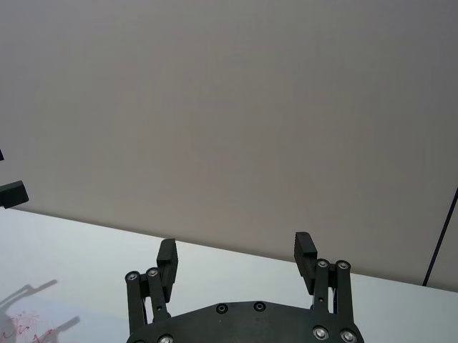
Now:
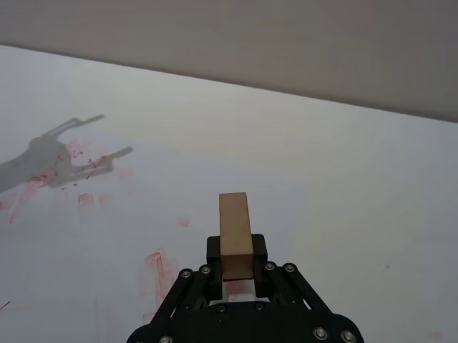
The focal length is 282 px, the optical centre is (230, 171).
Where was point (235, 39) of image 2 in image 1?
[180, 207]
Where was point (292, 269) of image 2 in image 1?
on the gripper
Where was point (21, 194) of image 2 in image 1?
out of view
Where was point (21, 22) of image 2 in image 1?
out of view
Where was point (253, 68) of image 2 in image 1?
[195, 228]
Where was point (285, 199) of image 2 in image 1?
out of view
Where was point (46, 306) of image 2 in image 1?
out of view
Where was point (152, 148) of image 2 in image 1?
[99, 316]
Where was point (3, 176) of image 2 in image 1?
out of view
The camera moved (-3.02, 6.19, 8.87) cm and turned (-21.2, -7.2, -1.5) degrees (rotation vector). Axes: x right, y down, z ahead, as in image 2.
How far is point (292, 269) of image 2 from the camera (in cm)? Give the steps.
In image 1: it moves with the camera, so can't triangulate
Depth by eye: about 14.5 cm
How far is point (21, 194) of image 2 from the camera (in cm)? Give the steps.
In image 1: out of view, so can't triangulate
Depth by eye: about 27.2 cm
